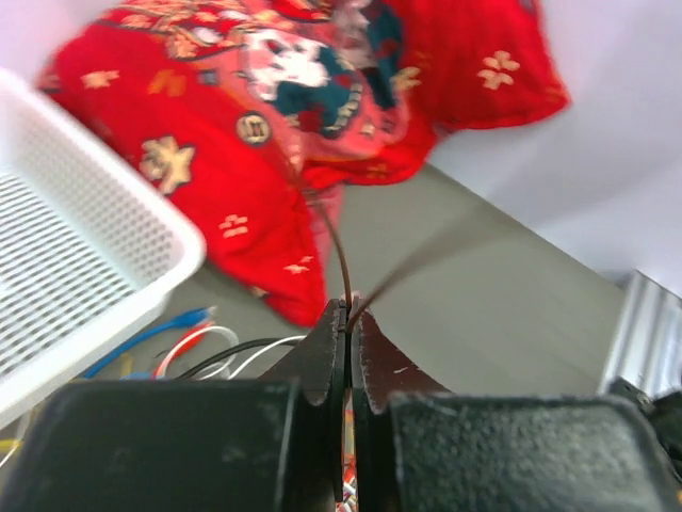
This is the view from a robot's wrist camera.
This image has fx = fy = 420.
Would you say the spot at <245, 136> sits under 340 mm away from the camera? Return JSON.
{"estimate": false}

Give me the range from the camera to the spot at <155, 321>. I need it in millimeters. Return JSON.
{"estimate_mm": 409}

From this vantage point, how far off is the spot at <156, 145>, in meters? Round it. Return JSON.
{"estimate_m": 0.44}

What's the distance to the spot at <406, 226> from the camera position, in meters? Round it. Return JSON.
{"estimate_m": 0.57}

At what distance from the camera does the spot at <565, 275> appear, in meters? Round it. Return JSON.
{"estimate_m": 0.59}

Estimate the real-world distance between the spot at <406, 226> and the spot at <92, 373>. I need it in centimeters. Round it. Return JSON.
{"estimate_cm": 40}

